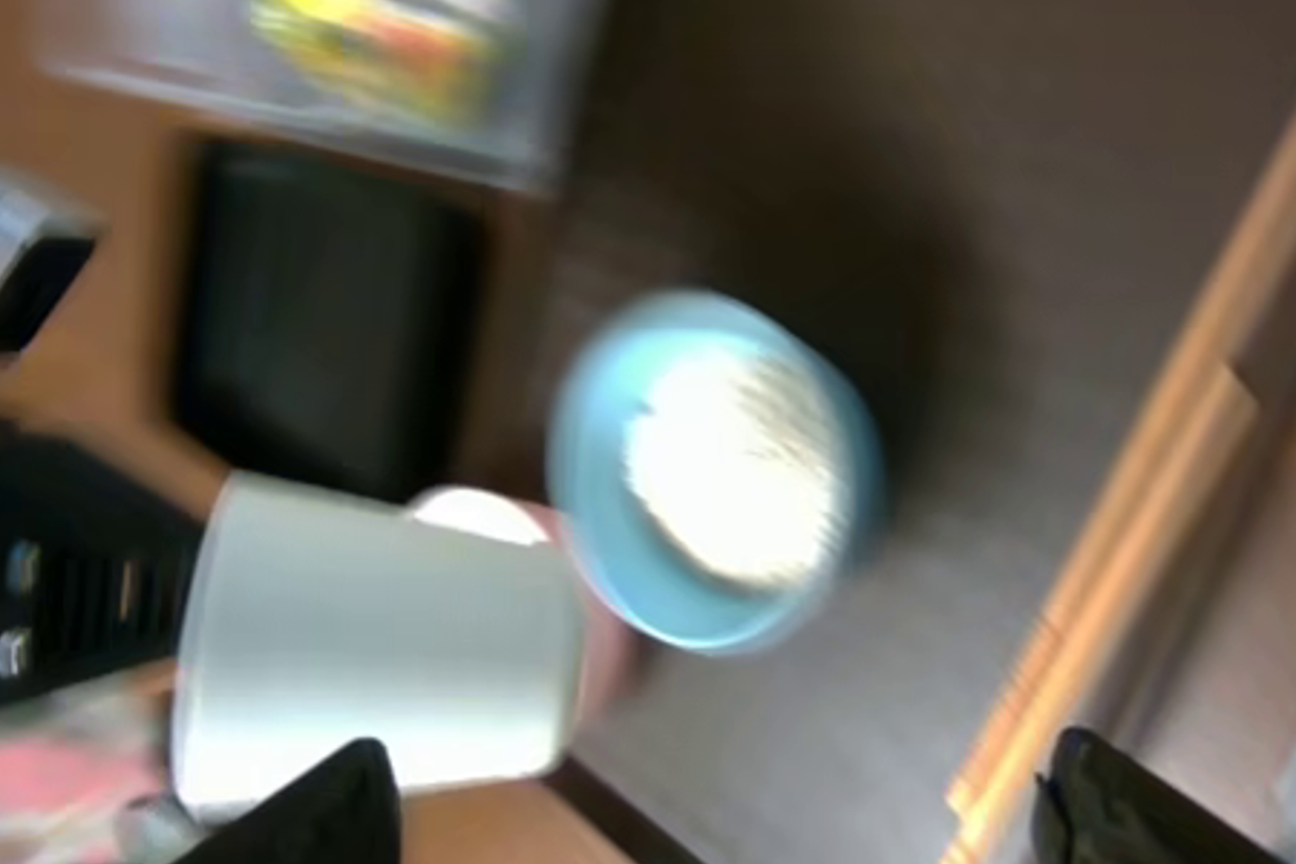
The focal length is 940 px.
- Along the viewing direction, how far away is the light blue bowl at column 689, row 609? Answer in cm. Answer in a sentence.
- The light blue bowl at column 689, row 609 is at a depth of 34.1 centimetres.
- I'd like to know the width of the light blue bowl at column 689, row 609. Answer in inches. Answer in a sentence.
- Edge to edge, the light blue bowl at column 689, row 609 spans 4.9 inches.
